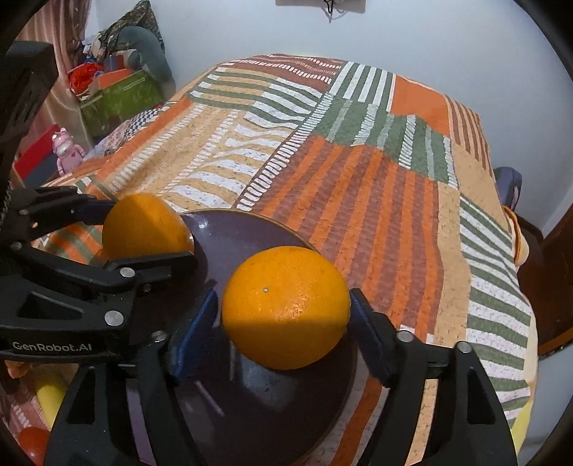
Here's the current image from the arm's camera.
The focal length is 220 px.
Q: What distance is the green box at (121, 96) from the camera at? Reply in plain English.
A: The distance between the lens and the green box at (121, 96) is 84.0 cm.
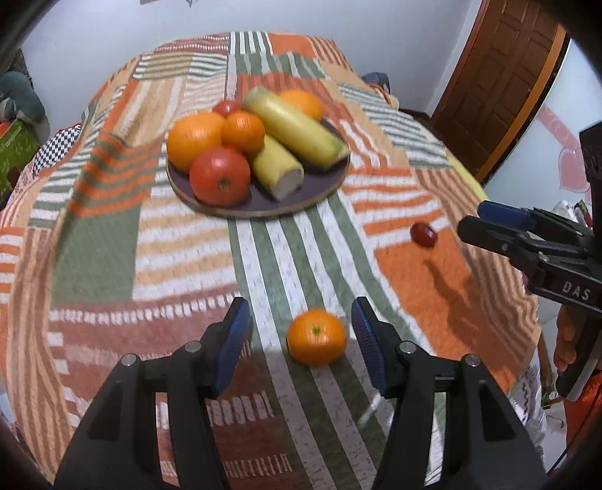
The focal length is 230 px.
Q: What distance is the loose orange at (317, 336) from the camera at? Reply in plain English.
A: The distance between the lens and the loose orange at (317, 336) is 11.8 cm.
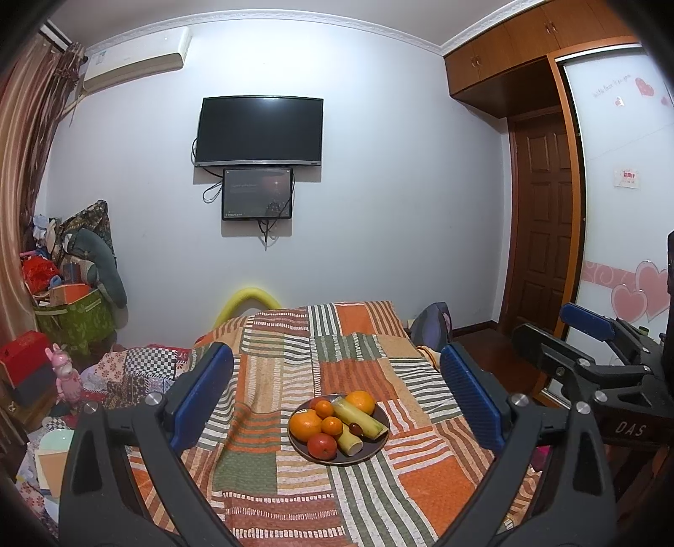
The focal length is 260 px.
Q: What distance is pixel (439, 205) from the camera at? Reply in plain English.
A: The distance between the lens and pixel (439, 205) is 176.1 cm.
